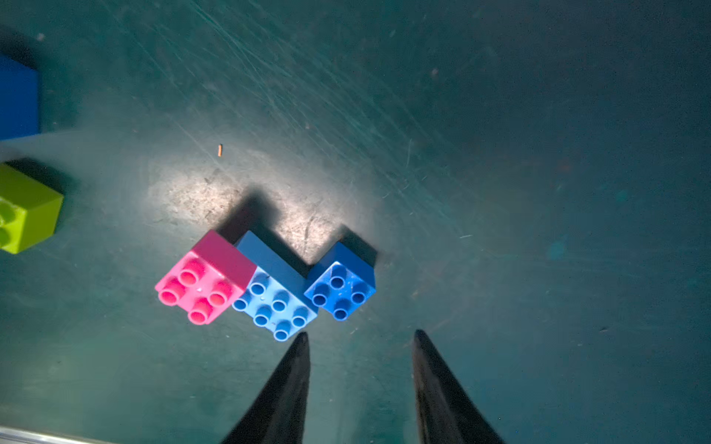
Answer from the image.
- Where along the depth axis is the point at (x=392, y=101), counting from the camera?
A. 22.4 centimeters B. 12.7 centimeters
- B
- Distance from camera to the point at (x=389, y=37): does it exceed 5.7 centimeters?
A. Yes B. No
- A
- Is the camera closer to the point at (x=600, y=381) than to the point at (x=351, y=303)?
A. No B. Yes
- A
